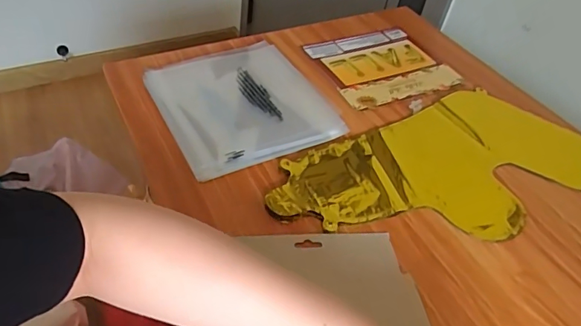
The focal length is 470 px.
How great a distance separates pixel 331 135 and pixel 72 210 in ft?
1.145

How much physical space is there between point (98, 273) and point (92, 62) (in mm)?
1628

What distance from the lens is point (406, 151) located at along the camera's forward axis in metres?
0.592

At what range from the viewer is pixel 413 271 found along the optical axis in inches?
18.76

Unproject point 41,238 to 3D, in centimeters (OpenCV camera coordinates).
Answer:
(-17.5, 5.3, 31.1)

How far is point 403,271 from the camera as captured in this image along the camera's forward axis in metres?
0.477

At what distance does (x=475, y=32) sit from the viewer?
3.451 ft

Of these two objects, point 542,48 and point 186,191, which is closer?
point 186,191

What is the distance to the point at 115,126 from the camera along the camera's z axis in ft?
5.998

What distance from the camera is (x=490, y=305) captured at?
0.464 metres

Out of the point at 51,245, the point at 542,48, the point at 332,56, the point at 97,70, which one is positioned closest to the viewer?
the point at 51,245

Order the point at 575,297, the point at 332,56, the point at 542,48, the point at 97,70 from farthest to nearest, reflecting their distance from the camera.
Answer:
the point at 97,70 → the point at 542,48 → the point at 332,56 → the point at 575,297

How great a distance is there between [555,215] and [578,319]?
12.4cm

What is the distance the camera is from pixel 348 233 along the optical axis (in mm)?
494

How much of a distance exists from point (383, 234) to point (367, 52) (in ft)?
1.132

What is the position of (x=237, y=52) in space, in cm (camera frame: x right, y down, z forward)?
(-8.1, -16.6, 68.9)

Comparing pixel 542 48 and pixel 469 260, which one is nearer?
pixel 469 260

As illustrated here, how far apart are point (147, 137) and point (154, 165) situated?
0.131 feet

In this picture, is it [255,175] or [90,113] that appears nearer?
[255,175]

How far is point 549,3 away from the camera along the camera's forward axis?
99.3 centimetres

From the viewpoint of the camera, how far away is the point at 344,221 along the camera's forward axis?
1.654 ft

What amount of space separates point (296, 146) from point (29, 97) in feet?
5.142

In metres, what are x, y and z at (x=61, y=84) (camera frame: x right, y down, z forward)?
(-0.904, -0.313, 1.751)
